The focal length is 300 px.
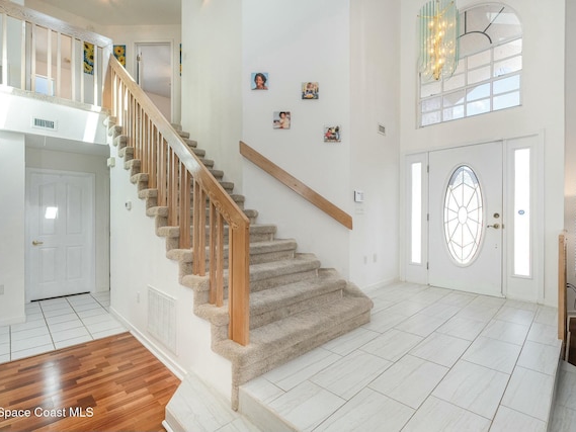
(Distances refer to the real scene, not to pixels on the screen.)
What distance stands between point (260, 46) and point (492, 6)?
3.09m

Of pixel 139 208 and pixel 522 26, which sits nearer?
pixel 139 208

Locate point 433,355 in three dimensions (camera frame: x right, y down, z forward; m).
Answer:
(1.09, 1.05, 2.29)

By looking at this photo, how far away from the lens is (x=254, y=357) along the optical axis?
74.8 inches

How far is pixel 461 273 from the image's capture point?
13.6ft

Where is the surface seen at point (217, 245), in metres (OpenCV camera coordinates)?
(-0.54, 0.22, 2.23)

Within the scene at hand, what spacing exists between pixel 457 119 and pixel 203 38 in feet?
12.6

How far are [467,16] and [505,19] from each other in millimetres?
504

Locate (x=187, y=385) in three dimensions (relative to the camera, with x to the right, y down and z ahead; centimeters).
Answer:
(-71, 120, 209)

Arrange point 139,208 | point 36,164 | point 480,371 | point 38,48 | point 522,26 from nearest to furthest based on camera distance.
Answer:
point 480,371, point 139,208, point 522,26, point 36,164, point 38,48

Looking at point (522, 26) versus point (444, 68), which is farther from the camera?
point (522, 26)

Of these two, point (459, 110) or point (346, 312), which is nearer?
point (346, 312)

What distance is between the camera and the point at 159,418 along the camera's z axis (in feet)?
6.37

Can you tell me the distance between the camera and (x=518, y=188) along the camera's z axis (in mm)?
3733

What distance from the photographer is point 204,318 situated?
6.85 feet

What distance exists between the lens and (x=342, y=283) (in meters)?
3.10

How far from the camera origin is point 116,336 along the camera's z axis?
3.17 metres

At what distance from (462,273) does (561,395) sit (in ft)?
7.10

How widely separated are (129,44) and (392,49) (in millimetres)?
5345

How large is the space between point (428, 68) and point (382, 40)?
1903 mm

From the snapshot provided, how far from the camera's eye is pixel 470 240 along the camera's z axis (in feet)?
13.5

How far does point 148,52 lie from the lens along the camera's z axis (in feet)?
21.4

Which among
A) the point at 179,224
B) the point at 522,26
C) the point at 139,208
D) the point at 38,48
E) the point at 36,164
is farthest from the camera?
the point at 38,48
